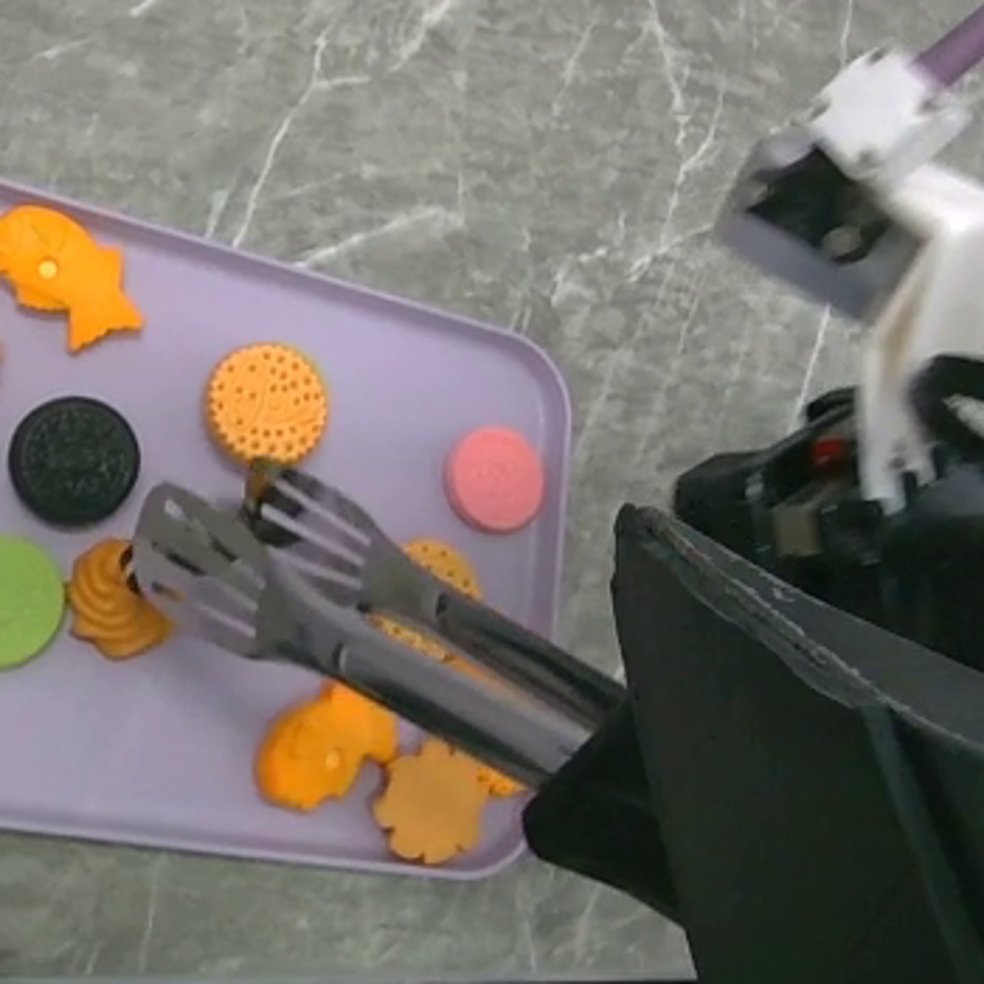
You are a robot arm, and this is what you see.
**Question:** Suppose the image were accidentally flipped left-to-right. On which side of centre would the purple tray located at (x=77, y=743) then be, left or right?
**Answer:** right

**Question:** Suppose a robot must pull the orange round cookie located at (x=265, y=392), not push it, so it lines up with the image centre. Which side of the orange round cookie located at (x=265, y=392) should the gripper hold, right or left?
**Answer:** right

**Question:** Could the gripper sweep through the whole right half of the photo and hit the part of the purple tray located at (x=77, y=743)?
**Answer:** no

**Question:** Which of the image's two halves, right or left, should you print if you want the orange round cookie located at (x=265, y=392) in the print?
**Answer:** left

